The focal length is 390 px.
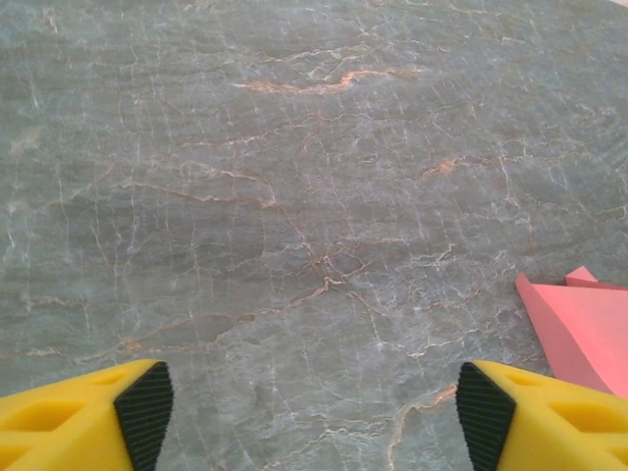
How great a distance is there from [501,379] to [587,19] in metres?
0.60

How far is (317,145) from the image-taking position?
0.30 meters

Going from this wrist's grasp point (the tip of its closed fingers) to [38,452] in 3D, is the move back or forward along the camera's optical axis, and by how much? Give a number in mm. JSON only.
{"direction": "back", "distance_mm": 38}

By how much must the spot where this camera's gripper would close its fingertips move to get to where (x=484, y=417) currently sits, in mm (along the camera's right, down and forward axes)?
(37, 5, -9)

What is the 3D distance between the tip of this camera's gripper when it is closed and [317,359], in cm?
15.0

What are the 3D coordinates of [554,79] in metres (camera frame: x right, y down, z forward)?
(0.270, -0.172, 0.419)

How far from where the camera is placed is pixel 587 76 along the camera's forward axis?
17.33 inches

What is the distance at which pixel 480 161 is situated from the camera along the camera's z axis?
0.34m

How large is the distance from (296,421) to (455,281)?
0.498 ft

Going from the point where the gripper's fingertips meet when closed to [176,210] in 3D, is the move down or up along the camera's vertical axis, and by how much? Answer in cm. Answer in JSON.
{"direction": "up", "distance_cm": 5.1}

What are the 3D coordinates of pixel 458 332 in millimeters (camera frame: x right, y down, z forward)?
(105, 68, 271)

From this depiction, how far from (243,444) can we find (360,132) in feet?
0.78

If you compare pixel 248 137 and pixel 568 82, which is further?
pixel 568 82

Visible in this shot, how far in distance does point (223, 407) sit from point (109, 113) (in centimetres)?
20.5

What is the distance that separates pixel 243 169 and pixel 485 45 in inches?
12.25

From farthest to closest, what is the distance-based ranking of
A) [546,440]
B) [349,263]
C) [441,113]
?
[441,113] > [349,263] > [546,440]

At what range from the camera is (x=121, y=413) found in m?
0.07

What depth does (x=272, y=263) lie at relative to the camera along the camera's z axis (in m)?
0.25

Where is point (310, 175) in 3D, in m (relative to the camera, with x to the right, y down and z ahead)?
(0.001, -0.045, 0.286)

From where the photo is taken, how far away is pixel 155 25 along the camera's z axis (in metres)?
0.30

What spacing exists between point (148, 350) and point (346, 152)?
19.7 centimetres

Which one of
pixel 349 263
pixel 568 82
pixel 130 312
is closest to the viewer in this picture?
pixel 130 312

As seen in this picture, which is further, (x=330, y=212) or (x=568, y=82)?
(x=568, y=82)

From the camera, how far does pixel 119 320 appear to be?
0.708 ft

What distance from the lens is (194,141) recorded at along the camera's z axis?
270mm

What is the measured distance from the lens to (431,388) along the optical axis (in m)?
0.25

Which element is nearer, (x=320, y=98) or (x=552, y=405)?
(x=552, y=405)
